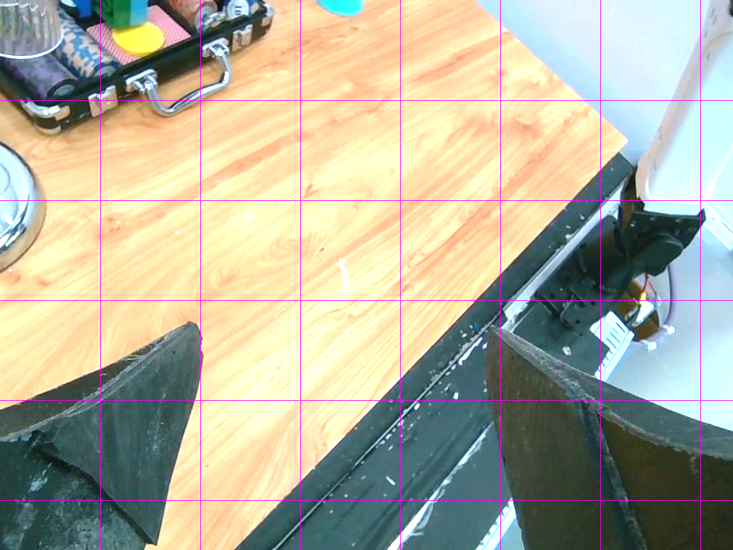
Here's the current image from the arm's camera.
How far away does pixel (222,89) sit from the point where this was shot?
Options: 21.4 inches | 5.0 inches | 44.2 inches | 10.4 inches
21.4 inches

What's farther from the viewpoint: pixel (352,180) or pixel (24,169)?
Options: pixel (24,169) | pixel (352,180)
pixel (352,180)

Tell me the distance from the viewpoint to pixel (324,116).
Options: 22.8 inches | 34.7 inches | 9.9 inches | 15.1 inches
22.8 inches

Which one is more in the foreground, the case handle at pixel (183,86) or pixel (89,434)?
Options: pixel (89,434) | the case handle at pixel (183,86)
pixel (89,434)

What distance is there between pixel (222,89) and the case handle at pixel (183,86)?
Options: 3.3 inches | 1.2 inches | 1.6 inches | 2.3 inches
1.6 inches

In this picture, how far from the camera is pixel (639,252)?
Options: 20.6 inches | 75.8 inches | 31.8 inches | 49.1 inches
20.6 inches

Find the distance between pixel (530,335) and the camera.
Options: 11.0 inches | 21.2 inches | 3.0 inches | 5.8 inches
21.2 inches

